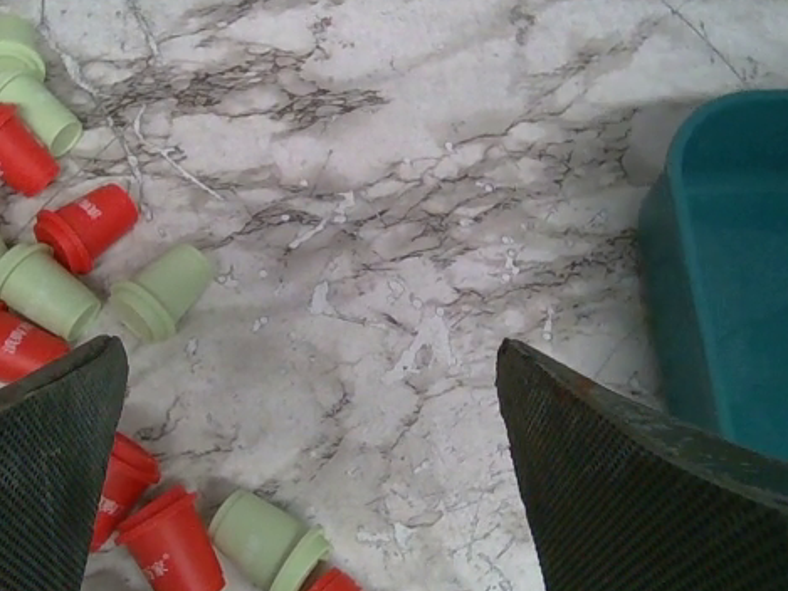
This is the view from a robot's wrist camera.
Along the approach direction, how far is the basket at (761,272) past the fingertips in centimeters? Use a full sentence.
The basket at (761,272) lies ahead of the gripper tips, along the gripper axis, by 13.7 centimeters.

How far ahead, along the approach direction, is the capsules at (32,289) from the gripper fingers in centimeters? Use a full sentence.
Looking down the gripper's axis, the fingertips are behind the capsules at (32,289) by 9.9 centimeters.

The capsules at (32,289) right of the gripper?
no

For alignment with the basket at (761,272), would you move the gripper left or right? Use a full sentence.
To grasp the basket at (761,272), the jaws have to slide right.

